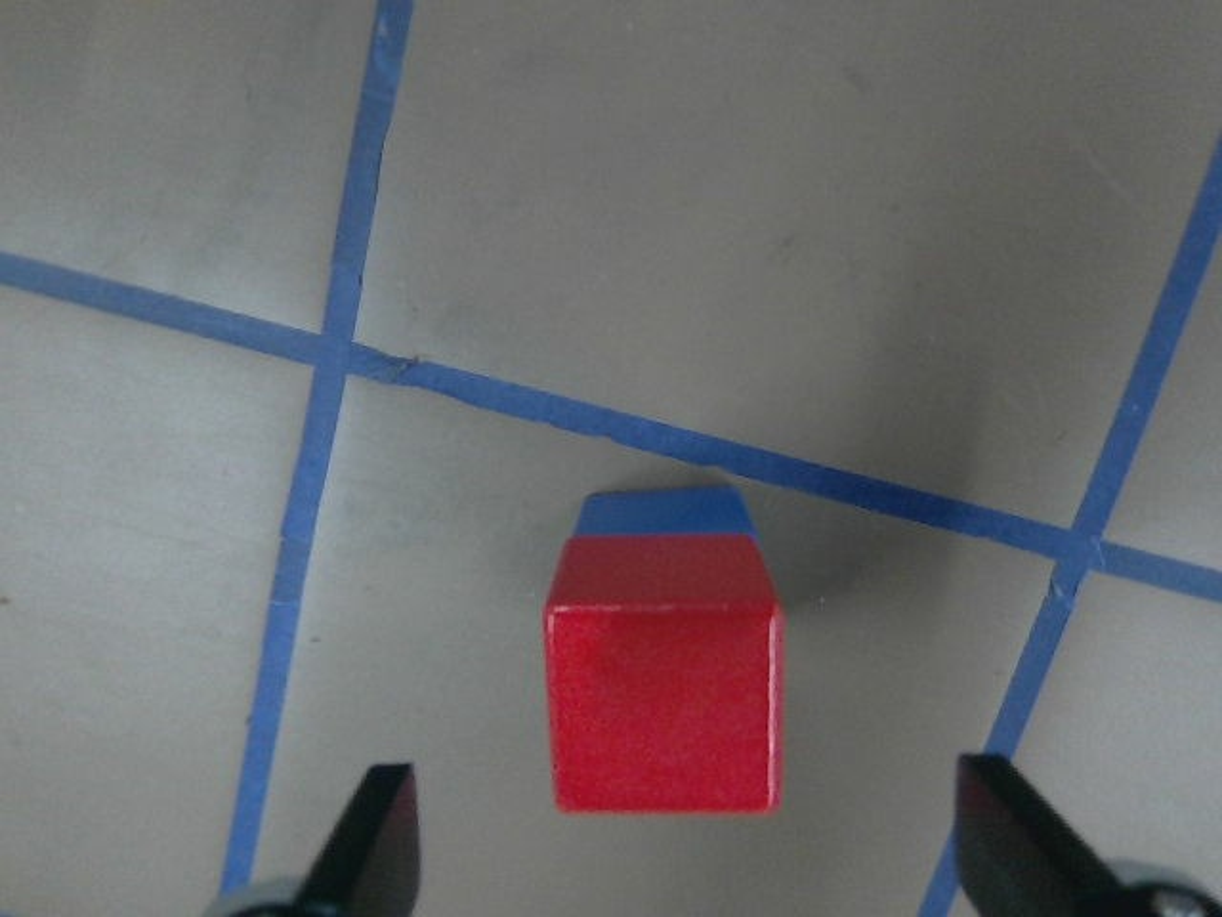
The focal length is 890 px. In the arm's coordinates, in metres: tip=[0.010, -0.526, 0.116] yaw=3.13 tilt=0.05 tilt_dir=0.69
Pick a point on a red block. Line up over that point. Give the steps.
Red block: pixel (663, 621)
Going straight down, the gripper lands at: (676, 715)
Gap right in the picture ≈ -0.002 m
Gap up in the picture ≈ 0.021 m
Picture right, in the arm's axes = (cos(yaw), sin(yaw)) = (cos(3.13), sin(3.13)) = (-1.000, 0.012)
Picture up, in the arm's axes = (-sin(yaw), cos(yaw)) = (-0.012, -1.000)
Move = gap right · picture right + gap up · picture up = -0.002 · (-1.000, 0.012) + 0.021 · (-0.012, -1.000) = (0.002, -0.021) m
Goal = tip + move = (0.010, -0.526) + (0.002, -0.021) = (0.012, -0.547) m
Length of the move = √(0.002² + (-0.021)²) = 0.021 m
Lined up before moving (within 0.02 m)? 0.021 ≥ 0.02, so no
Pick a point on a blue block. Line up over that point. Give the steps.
Blue block: pixel (694, 511)
Going straight down, the gripper lands at: (676, 715)
Gap right in the picture ≈ 0.008 m
Gap up in the picture ≈ 0.030 m
Picture right, in the arm's axes = (cos(yaw), sin(yaw)) = (cos(3.13), sin(3.13)) = (-1.000, 0.012)
Picture up, in the arm's axes = (-sin(yaw), cos(yaw)) = (-0.012, -1.000)
Move = gap right · picture right + gap up · picture up = 0.008 · (-1.000, 0.012) + 0.030 · (-0.012, -1.000) = (-0.008, -0.030) m
Goal = tip + move = (0.010, -0.526) + (-0.008, -0.030) = (0.002, -0.556) m
Length of the move = √((-0.008)² + (-0.030)²) = 0.031 m
Lined up before moving (within 0.02 m)? 0.031 ≥ 0.02, so no
